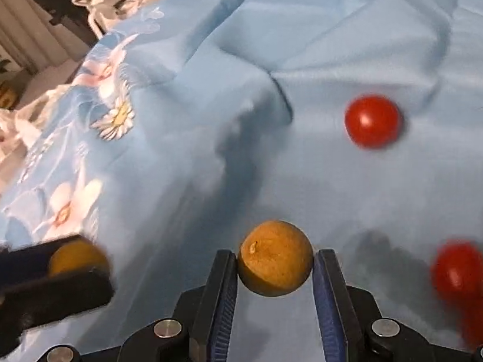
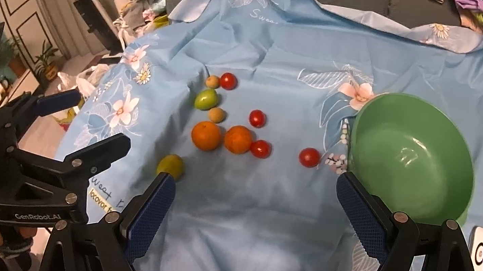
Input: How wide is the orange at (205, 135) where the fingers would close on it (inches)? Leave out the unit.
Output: 1.9
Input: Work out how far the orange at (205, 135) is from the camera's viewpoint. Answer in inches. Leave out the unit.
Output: 11.8
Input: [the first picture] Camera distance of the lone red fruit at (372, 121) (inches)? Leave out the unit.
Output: 7.7
